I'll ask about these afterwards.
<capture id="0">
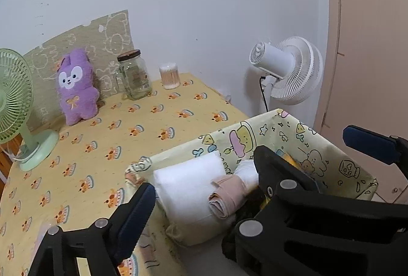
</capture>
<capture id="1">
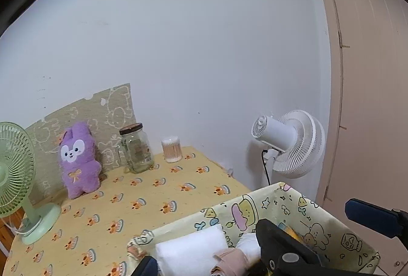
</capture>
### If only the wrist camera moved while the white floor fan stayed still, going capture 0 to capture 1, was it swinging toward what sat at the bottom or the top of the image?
the top

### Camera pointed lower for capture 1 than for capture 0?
no

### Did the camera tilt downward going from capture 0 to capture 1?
no

